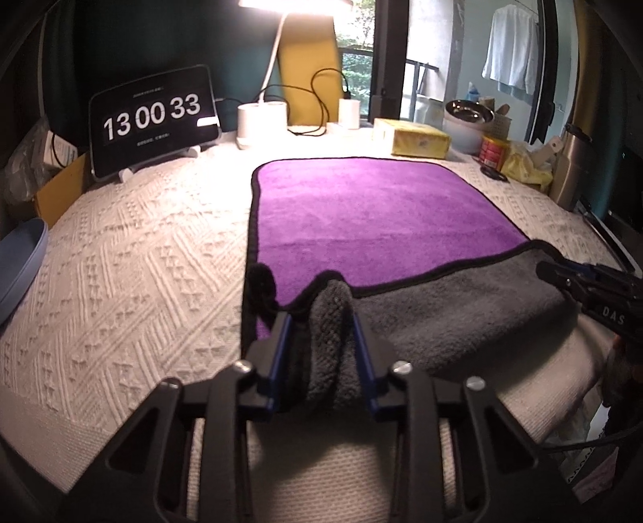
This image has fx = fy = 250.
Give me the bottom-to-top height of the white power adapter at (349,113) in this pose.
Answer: ~7.4 cm
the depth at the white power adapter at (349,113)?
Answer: ~39.3 cm
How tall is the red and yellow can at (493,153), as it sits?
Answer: ~6.3 cm
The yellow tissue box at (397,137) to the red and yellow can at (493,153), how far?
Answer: ~22.2 cm
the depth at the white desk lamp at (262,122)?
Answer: ~38.1 cm
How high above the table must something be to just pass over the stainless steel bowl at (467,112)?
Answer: ~11.7 cm
